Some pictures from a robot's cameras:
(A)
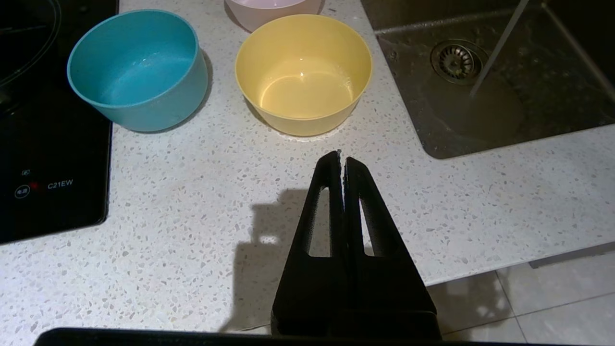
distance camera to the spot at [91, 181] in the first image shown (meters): 0.272
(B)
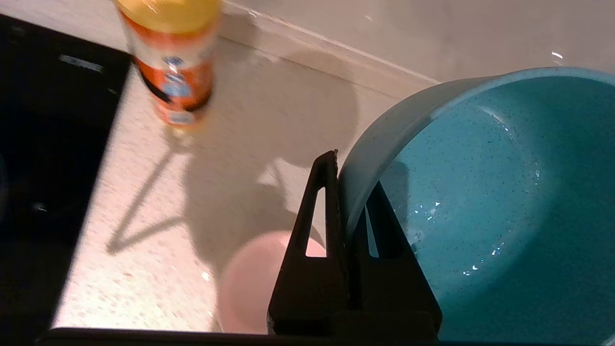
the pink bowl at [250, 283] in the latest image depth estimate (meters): 0.302
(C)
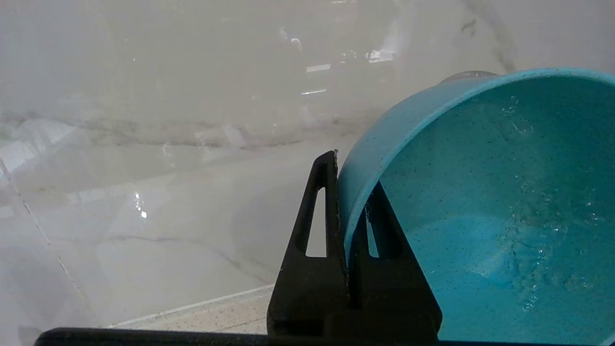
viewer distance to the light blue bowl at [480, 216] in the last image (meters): 0.162
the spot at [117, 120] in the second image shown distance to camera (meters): 0.298
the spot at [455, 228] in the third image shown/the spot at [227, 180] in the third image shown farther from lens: spot at [227, 180] in the third image shown
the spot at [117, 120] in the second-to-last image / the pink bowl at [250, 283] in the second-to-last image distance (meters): 0.202
